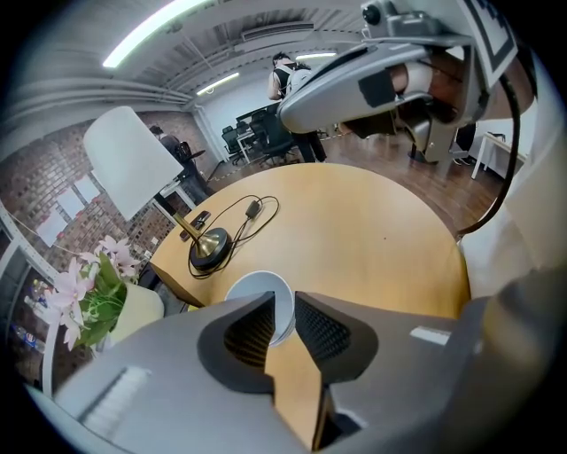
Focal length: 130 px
| point x=237, y=161 z distance from camera | 4.2 meters |
| depth reading for point x=301, y=152 | 1.6 meters |
| point x=184, y=285 to point x=242, y=105 straight line | 5.3 meters |
| more distant of point x=328, y=281 / point x=325, y=169 | point x=325, y=169 |
| point x=242, y=105 depth value | 3.4 meters |
| point x=184, y=285 range from camera | 0.3 meters |
| distance point x=325, y=169 to point x=301, y=152 | 1.3 meters |
| 3D dist point x=245, y=168 to point x=237, y=161 | 1.1 meters |
